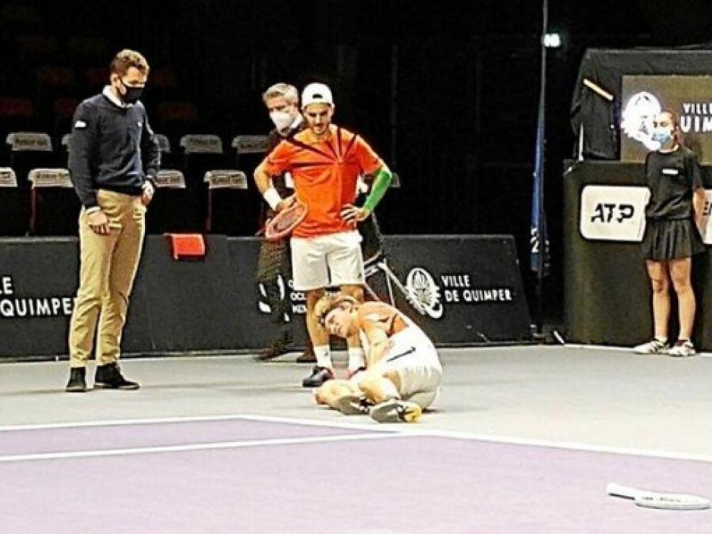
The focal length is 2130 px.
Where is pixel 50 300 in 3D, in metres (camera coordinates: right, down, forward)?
(-2.27, 0.25, 15.88)

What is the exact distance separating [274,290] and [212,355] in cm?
87

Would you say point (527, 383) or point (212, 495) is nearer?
point (212, 495)

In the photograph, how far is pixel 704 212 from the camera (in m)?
17.3

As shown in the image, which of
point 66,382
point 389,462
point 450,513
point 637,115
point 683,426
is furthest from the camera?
point 637,115

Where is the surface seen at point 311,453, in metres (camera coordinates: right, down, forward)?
(-0.22, 0.90, 10.34)

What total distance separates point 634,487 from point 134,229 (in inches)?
204

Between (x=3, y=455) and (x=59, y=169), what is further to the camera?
(x=59, y=169)

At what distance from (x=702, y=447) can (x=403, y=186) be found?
11.9m

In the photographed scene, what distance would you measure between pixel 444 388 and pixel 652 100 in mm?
4625

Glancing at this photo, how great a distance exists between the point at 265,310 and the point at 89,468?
714cm

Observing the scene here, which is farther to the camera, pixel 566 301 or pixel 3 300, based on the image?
pixel 566 301

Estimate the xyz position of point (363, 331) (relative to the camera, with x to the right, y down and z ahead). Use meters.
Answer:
(0.04, 0.37, 12.29)

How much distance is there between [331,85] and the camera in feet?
76.4

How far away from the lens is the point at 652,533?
7.98 m

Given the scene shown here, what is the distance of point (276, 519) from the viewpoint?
8242mm

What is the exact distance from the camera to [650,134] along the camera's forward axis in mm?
17546

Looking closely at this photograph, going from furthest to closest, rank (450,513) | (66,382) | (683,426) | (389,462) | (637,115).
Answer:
(637,115) → (66,382) → (683,426) → (389,462) → (450,513)

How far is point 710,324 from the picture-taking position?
17405mm

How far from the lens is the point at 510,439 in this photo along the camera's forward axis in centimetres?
1107

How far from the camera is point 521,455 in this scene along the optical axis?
10.4m

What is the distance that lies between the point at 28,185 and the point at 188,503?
11.5 metres

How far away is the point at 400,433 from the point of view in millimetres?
11187
